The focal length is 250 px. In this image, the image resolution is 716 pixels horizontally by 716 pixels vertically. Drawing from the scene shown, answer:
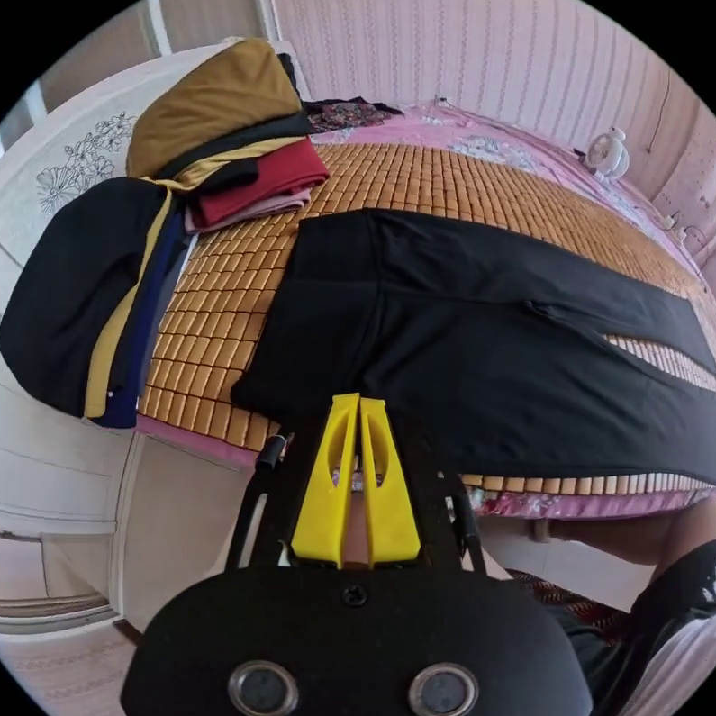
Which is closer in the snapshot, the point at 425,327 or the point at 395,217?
the point at 425,327

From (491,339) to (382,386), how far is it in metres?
0.16

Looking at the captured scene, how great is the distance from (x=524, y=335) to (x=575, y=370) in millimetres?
95

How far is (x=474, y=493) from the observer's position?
0.25m

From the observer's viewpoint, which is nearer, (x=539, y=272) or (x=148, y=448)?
(x=539, y=272)

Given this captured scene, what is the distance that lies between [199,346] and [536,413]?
1.561ft

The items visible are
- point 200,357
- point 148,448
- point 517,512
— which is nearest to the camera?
point 517,512

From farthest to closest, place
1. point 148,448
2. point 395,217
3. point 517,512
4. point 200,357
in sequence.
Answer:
1. point 148,448
2. point 395,217
3. point 200,357
4. point 517,512

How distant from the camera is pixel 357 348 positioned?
30.6 cm

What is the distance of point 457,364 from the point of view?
29.0cm

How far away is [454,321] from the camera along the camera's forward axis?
0.32 metres

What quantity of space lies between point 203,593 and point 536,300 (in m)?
0.44

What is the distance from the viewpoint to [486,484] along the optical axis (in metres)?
0.24

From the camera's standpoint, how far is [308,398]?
27.8 centimetres

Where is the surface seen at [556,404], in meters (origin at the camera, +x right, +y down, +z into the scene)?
(0.255, 0.051, 0.262)

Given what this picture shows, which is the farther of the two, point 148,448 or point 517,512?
point 148,448

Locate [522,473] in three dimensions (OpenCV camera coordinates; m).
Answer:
(0.189, 0.125, 0.231)

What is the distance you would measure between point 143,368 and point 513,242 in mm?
681

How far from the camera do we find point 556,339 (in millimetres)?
299

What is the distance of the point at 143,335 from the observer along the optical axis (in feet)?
1.05

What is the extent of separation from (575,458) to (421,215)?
0.47 m

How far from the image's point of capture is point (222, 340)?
0.34 m

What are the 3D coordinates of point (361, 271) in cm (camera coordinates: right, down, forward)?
(0.5, -12.9, 37.0)
